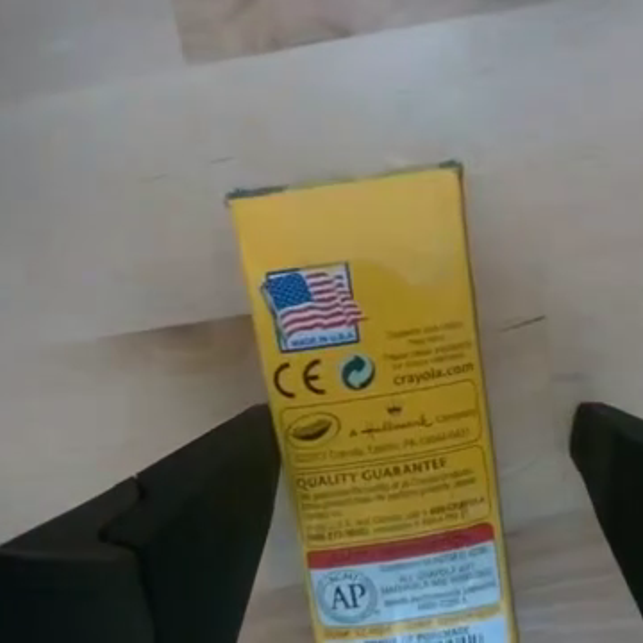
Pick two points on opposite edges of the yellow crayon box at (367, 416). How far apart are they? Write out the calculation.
True size ≈ 3.4 cm
Endpoints: (276, 427), (485, 402)
Size in pixels = √((485 - 276)² + (427 - 402)²) = 210 px
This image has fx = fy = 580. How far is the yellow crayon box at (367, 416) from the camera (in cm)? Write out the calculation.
Distance = focal length · true size / size in pixels = 580 · 3.4 / 210 = 9.4 cm
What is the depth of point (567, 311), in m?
0.10
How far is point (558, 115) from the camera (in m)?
0.09
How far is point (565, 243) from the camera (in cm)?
9.3
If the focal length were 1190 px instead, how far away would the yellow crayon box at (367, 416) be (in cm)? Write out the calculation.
Distance = focal length · true size / size in pixels = 1190 · 3.4 / 210 = 19.3 cm
